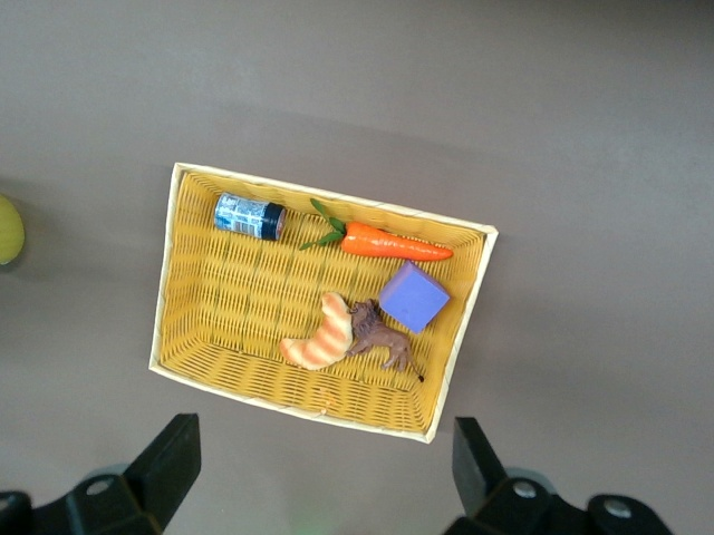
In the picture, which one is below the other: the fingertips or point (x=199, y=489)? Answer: point (x=199, y=489)
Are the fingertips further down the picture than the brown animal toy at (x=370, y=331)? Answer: yes
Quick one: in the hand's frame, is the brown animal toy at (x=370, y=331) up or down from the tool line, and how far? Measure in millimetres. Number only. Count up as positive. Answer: -71
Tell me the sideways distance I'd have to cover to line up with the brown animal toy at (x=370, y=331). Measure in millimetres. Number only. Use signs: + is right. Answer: 29
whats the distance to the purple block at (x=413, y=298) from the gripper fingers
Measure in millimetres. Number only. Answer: 380
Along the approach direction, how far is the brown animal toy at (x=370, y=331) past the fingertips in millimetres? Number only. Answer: 407
